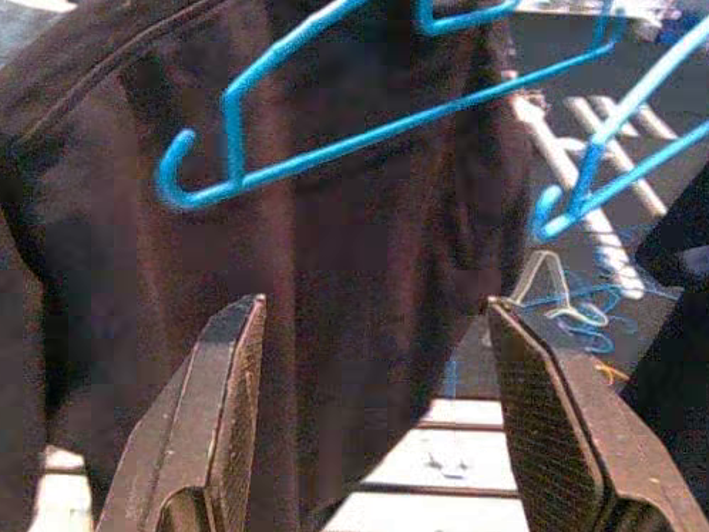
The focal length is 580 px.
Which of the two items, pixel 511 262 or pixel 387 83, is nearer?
pixel 387 83

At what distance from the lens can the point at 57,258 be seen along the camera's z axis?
0.719 feet

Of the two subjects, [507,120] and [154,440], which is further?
[507,120]

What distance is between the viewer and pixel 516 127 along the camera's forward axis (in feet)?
1.158

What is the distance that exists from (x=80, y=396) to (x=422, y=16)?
0.763 ft

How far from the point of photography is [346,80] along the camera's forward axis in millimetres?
269

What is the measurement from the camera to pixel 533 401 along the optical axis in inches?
3.66

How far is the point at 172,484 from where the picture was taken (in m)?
0.068

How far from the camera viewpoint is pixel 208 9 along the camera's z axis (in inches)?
8.36

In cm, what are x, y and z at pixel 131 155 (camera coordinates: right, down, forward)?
(-8.7, -4.3, 21.9)

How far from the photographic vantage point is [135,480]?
6.9 cm

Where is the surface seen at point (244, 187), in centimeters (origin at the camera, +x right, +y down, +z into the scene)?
(-4.9, -3.5, 25.3)

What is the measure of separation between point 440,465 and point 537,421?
885mm

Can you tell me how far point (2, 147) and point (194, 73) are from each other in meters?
0.074

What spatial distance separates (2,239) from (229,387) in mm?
175

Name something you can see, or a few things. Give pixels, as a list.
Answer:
- black garment (147, 218)
- blue hanger (376, 118)

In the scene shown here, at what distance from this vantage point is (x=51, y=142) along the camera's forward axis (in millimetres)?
198

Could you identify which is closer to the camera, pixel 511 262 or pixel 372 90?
pixel 372 90
